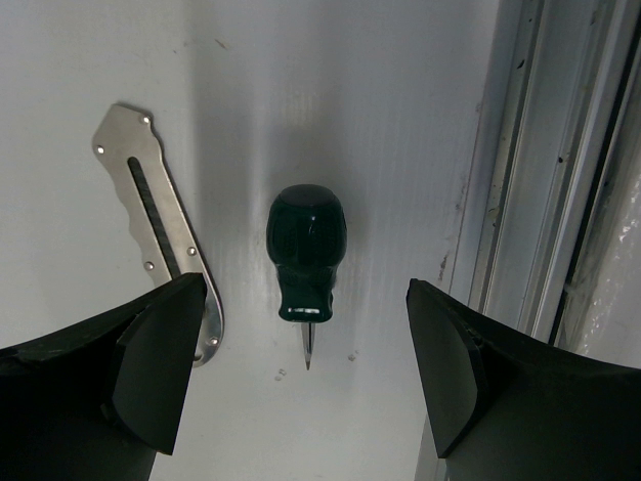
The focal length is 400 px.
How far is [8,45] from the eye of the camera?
0.165 m

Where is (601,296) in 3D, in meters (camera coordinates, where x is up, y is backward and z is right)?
(-0.026, -0.187, 0.132)

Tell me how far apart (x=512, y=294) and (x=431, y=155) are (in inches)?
3.44

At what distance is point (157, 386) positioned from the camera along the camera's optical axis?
10.6 centimetres

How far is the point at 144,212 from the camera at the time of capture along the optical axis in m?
0.186

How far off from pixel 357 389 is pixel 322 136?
0.445ft

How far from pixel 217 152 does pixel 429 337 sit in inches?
4.68

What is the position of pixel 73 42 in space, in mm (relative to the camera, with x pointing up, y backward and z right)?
(81, -164, -102)

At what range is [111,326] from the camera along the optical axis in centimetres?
9.0

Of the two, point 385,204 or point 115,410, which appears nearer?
point 115,410

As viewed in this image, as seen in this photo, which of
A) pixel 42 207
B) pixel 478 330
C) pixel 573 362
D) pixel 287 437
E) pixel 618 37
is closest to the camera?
pixel 573 362

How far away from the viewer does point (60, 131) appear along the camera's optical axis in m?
0.176

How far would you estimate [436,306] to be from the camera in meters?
0.110

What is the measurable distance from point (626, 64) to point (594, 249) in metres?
0.080

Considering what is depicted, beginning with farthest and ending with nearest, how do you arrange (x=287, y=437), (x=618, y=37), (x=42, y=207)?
(x=287, y=437) > (x=42, y=207) > (x=618, y=37)

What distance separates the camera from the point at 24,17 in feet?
0.529

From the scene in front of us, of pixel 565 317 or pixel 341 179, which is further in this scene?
pixel 565 317

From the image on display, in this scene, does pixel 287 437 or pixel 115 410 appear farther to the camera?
pixel 287 437

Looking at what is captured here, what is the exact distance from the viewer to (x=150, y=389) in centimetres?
10.2

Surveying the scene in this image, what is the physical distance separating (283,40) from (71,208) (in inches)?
4.91

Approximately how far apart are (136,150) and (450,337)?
0.495 feet

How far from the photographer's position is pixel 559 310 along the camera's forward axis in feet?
0.679

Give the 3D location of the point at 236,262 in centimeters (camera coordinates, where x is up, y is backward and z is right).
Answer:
(-1.1, -19.6, -4.1)
